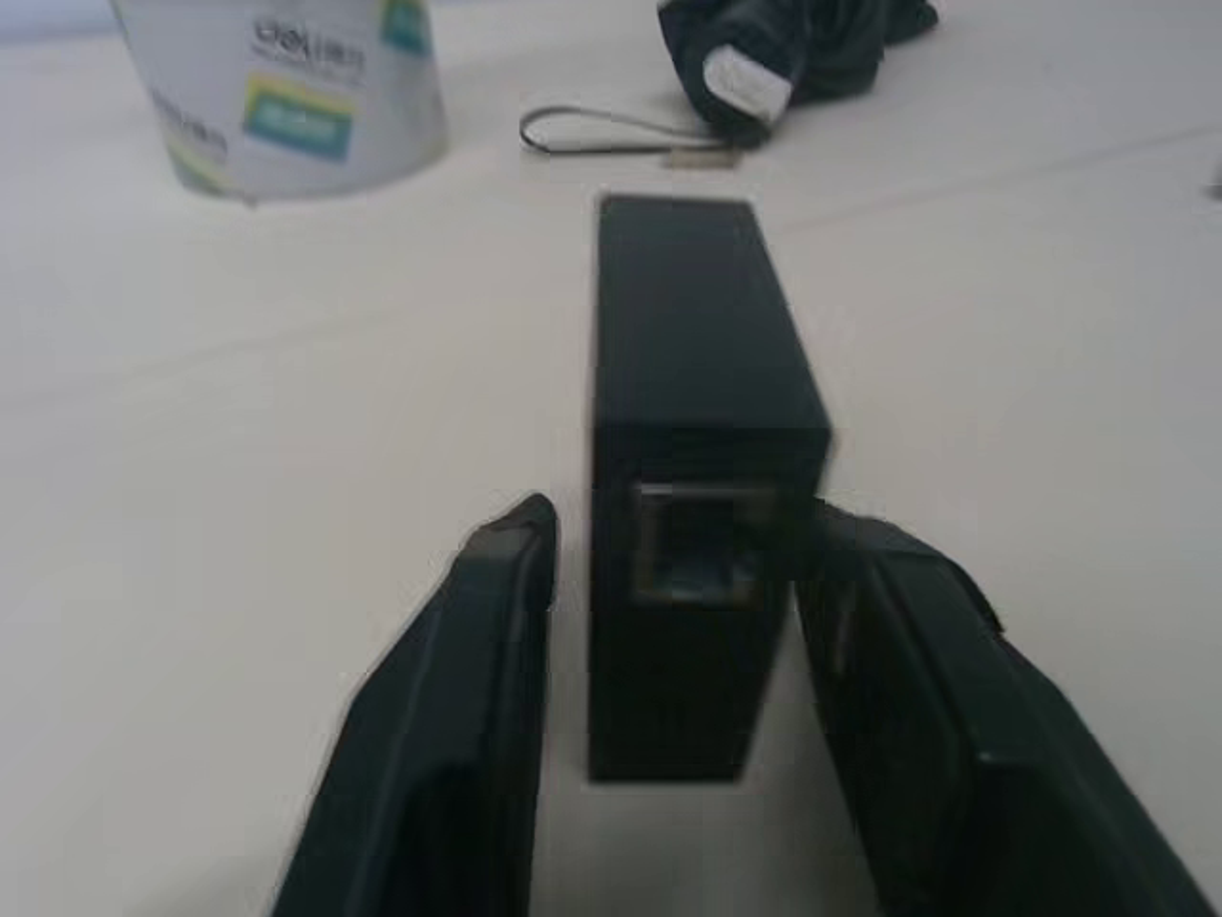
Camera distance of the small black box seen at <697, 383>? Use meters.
0.076 m.
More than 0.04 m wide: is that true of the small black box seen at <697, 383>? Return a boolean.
False
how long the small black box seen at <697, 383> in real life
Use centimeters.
7.9 cm.
